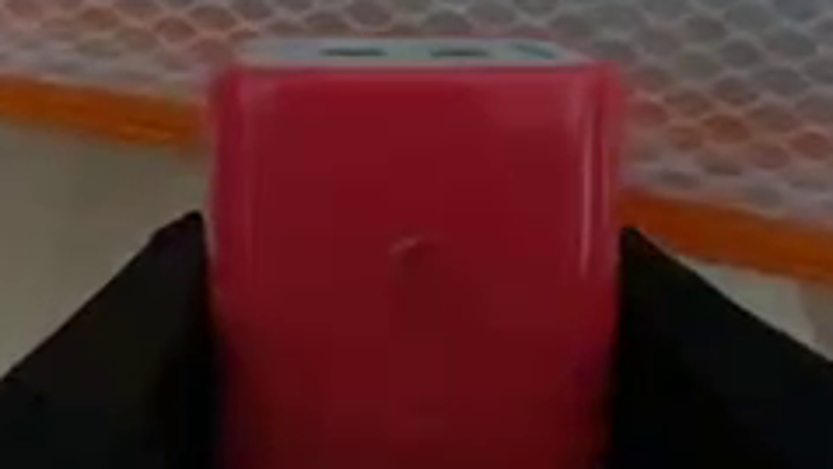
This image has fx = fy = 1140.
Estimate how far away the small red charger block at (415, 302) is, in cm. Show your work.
Real size ~ 3.1 cm
Edge pixels: (211, 302), (614, 302)
Apparent size = 614 - 211 = 403 px
Distance = focal length * real size / apparent size = 1140 * 3.1 / 403 = 8.8 cm
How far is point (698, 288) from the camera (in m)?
0.089
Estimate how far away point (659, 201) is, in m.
0.123
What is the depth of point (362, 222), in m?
0.088
